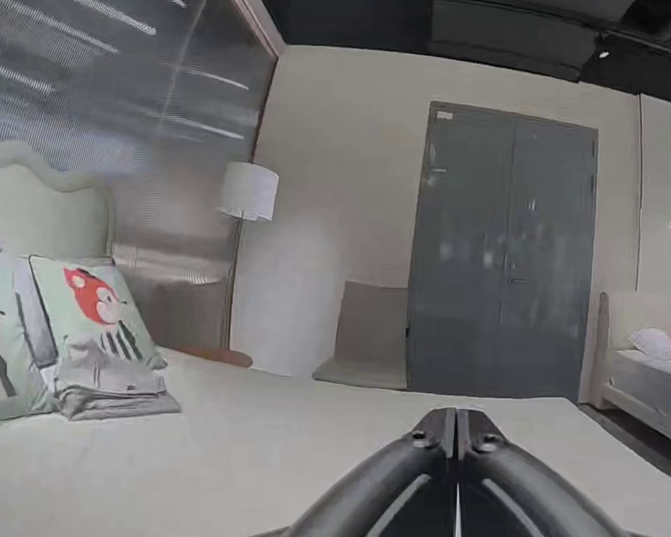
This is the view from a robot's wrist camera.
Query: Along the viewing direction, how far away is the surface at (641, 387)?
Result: about 1875 millimeters
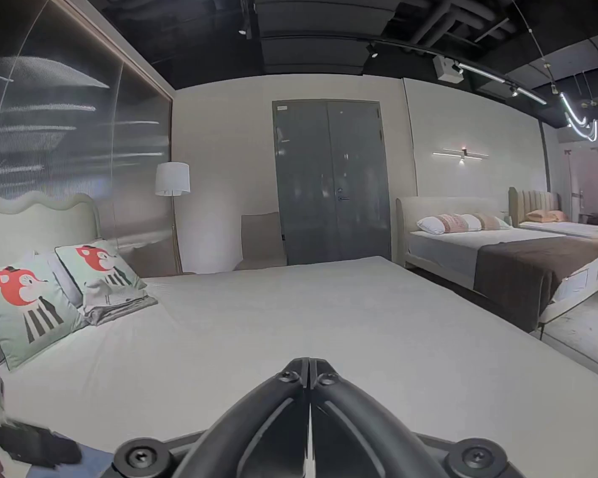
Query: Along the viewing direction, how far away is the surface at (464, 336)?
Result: about 460 millimeters
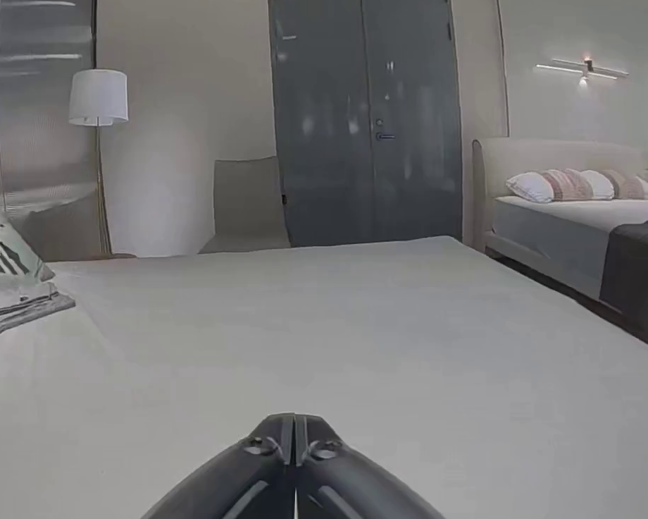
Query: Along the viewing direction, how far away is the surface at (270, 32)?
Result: about 2639 millimeters
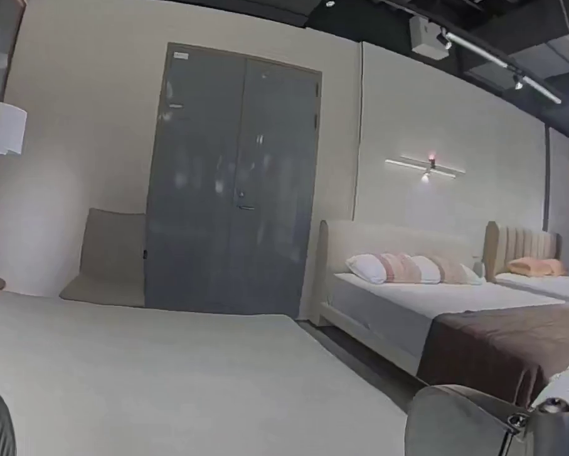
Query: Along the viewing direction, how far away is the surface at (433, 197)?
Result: about 3734 millimeters
